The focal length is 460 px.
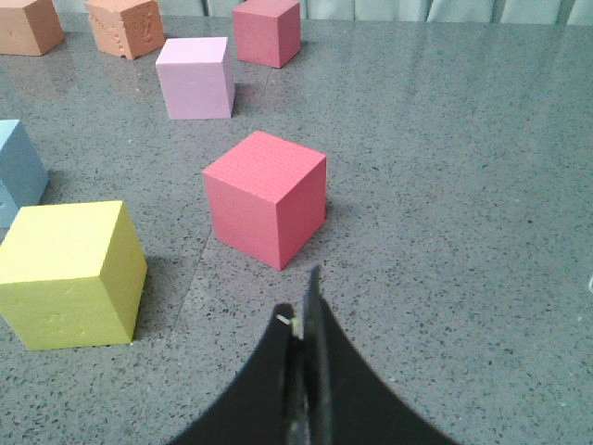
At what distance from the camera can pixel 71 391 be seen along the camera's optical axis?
252 mm

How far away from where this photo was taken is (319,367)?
8.3 cm

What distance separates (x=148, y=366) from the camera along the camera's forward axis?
26.2 cm

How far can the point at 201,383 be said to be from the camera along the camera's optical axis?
0.253m

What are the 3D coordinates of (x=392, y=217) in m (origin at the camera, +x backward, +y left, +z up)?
(-0.350, -0.076, -0.004)

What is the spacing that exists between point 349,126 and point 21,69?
0.413 m

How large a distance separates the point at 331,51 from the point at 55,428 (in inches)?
19.76

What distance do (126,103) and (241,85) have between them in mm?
126

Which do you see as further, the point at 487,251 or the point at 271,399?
the point at 487,251

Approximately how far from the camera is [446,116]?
1.513 ft

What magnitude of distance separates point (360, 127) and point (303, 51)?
0.193 m

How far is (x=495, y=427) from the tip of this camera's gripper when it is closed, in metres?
0.171

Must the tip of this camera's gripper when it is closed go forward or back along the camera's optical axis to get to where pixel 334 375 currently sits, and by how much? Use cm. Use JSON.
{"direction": "back", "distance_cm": 3.7}

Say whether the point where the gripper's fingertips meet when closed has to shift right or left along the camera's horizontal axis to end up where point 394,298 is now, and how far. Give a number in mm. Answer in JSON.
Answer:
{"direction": "right", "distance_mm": 62}

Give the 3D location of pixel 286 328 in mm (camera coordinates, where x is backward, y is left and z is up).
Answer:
(-97, 1, -25)

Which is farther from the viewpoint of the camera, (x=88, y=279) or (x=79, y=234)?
(x=79, y=234)

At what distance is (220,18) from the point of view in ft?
2.248

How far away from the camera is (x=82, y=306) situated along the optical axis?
24.7 cm

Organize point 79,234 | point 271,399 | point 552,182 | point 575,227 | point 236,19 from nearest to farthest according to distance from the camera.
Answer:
point 271,399, point 79,234, point 575,227, point 552,182, point 236,19

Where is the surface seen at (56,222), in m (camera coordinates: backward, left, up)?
(-0.263, 0.135, -0.006)

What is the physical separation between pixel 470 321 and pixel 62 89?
48.6 cm

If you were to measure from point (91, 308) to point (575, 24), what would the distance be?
2.314 ft

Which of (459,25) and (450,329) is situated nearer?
(450,329)

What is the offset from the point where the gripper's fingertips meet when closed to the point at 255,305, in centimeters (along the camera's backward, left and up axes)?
(-17.5, 2.7, -2.8)

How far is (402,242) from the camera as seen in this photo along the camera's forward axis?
33.1 cm

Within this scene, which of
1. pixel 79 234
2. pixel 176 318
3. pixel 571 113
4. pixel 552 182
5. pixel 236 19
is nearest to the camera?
pixel 79 234

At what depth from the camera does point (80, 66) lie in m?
0.567
